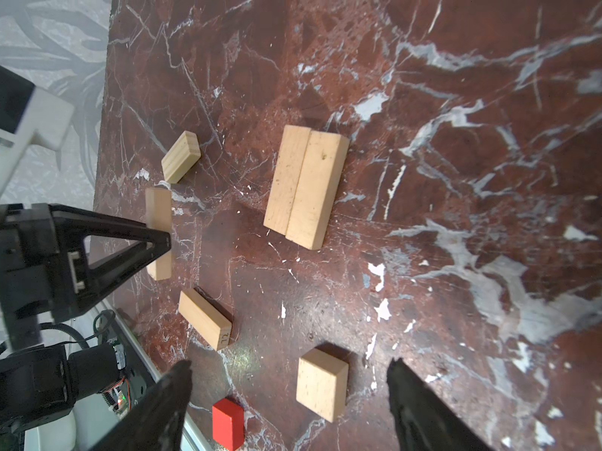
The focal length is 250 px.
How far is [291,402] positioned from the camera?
8.16 inches

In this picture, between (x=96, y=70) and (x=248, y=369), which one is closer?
(x=248, y=369)

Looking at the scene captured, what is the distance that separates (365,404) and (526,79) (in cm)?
19.3

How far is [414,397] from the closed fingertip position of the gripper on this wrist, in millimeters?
43

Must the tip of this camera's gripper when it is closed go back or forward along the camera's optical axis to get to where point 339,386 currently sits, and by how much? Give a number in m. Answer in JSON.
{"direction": "forward", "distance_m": 0.075}

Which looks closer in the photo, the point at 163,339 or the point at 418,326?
the point at 418,326

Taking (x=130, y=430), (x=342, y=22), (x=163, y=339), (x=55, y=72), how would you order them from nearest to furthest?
1. (x=130, y=430)
2. (x=342, y=22)
3. (x=163, y=339)
4. (x=55, y=72)

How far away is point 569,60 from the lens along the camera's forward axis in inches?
4.72

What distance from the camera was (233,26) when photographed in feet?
0.822

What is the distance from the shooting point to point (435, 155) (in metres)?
0.149

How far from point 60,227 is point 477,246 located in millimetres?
241

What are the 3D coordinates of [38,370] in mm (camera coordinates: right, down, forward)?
(-328, 169, 295)

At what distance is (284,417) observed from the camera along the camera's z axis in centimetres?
21.2

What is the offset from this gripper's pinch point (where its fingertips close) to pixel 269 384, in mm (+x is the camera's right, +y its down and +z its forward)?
(-22, 80, 127)

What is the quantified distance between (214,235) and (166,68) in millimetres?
229

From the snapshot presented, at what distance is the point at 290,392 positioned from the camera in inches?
8.18

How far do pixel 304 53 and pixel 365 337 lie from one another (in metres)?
0.203

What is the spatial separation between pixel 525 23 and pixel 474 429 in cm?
19.1

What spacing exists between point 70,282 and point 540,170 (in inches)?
10.55

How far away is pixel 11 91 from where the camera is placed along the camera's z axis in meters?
0.134

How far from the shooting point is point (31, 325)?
0.134m

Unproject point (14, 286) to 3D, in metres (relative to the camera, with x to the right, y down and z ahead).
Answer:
(-0.155, 0.031, 0.127)

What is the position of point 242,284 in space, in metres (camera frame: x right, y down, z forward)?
(-0.057, 0.053, 0.241)

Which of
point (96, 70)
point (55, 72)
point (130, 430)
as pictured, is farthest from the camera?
point (96, 70)

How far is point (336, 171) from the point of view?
17.4cm

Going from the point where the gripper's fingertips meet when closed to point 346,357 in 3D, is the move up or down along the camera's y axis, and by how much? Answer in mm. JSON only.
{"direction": "down", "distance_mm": 36}

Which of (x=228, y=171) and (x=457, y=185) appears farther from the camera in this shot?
(x=228, y=171)
